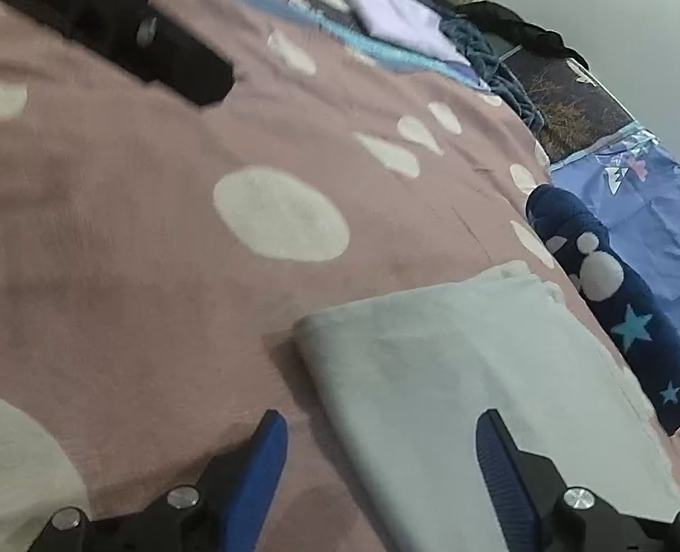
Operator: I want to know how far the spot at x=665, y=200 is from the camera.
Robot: 89.2 cm.
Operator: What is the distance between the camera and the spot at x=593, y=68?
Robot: 117.0 cm.
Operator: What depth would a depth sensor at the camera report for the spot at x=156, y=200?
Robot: 15.8 cm.
